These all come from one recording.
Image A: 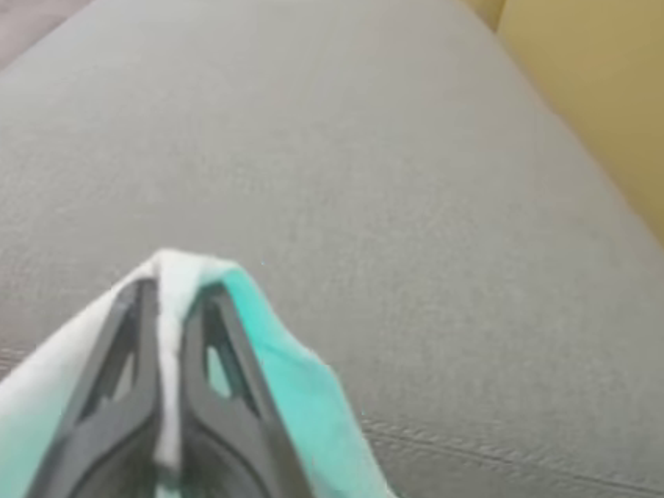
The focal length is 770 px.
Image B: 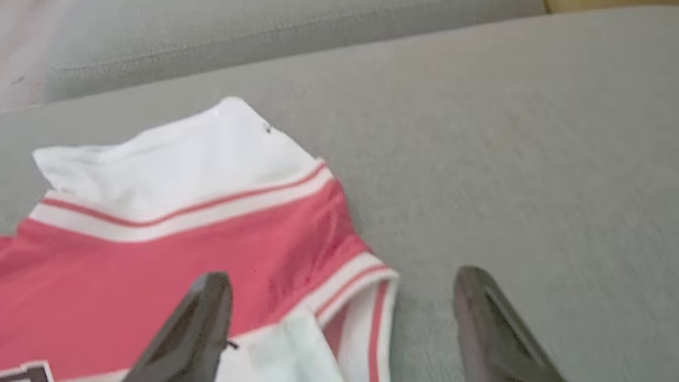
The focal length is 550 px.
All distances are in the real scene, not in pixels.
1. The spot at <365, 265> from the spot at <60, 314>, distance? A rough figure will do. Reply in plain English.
They're about 136 mm apart.
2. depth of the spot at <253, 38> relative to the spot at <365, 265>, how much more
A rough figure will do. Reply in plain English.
That's about 336 mm.
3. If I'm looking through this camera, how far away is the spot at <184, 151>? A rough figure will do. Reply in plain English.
I'd estimate 313 mm.
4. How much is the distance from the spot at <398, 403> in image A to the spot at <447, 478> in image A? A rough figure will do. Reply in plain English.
About 38 mm apart.
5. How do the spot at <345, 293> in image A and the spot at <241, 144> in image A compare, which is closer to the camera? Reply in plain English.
The spot at <345, 293> in image A is closer.
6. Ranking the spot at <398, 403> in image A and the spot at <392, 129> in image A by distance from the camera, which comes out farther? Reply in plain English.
It's the spot at <392, 129> in image A.
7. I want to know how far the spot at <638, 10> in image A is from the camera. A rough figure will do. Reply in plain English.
It's 801 mm away.
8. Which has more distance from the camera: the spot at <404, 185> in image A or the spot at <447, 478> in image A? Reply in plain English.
The spot at <404, 185> in image A, by depth.
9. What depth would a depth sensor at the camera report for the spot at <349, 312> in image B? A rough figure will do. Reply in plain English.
It's roughly 220 mm from the lens.
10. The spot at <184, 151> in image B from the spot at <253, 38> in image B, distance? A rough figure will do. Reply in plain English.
279 mm or so.
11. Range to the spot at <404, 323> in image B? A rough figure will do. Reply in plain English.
219 mm, roughly.
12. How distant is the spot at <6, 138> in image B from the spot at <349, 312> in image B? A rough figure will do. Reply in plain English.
Looks like 296 mm.
